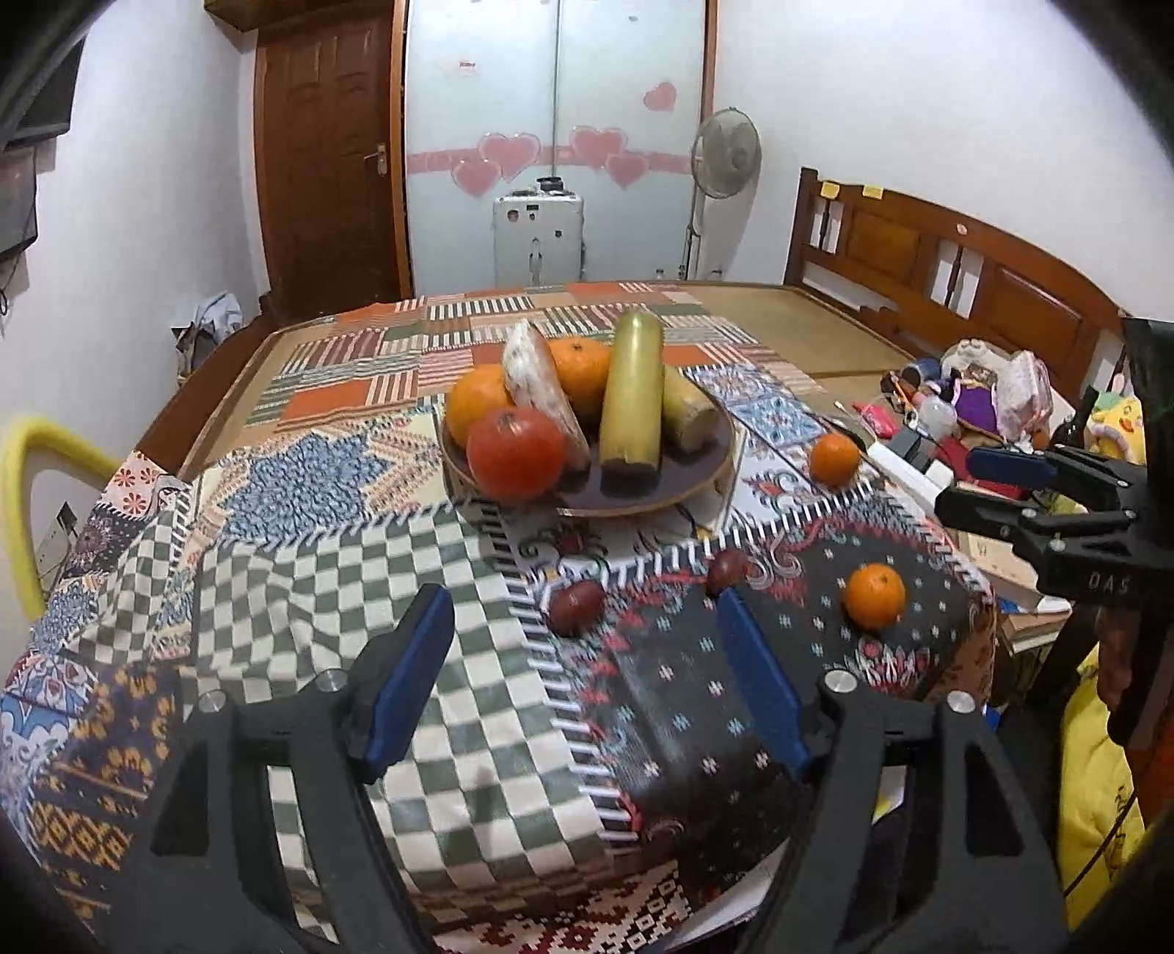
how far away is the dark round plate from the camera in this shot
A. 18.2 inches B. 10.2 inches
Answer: B
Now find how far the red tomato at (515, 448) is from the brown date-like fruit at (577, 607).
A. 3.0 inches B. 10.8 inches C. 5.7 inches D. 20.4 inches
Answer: A
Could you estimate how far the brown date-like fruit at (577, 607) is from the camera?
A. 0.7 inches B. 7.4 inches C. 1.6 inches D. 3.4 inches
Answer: B
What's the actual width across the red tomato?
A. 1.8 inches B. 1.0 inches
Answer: A
